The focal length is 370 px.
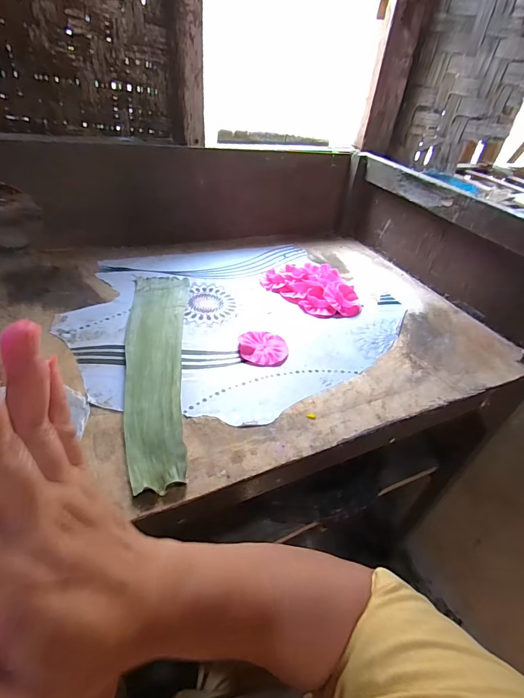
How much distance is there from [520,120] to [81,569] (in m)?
1.46

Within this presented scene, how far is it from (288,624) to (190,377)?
296 millimetres

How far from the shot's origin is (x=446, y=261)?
2.282ft

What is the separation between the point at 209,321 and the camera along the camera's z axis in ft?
1.86

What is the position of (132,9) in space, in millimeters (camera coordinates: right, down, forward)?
(-228, -600, 655)

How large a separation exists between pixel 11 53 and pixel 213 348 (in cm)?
63.7

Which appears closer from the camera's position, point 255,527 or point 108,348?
point 108,348

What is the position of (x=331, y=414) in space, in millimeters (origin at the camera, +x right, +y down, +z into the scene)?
(84, 79, 450)

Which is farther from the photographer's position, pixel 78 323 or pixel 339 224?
pixel 339 224

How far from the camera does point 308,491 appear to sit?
0.62 meters

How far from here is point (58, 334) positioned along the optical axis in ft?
1.62

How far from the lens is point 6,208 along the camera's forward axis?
0.71 metres

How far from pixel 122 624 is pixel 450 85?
41.02 inches

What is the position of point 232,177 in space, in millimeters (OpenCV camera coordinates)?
(-62, -363, 784)

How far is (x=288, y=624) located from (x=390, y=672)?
0.06m

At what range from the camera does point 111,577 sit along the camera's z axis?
0.521 feet

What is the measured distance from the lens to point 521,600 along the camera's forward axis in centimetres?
68.3

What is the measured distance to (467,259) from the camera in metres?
0.66

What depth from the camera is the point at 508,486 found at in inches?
26.78

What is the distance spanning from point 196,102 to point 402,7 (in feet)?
1.53

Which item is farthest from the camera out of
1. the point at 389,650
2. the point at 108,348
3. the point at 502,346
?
the point at 502,346

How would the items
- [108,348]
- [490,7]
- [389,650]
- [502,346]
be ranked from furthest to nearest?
[490,7]
[502,346]
[108,348]
[389,650]
